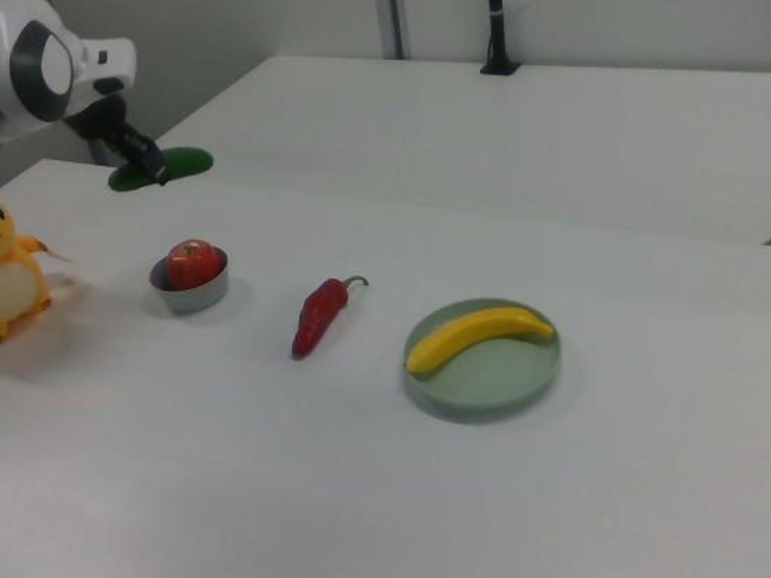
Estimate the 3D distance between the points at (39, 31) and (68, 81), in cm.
5.9
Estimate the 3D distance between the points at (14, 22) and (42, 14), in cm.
4.8
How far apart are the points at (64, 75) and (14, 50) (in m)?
0.058
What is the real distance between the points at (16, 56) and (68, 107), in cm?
14.0
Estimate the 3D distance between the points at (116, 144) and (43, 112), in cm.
20.7
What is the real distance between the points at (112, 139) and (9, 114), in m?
0.219
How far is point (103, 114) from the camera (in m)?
1.039
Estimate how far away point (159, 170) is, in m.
1.146
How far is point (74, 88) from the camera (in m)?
0.983
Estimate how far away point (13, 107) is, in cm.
86.9
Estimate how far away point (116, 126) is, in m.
1.058
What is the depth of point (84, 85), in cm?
98.6
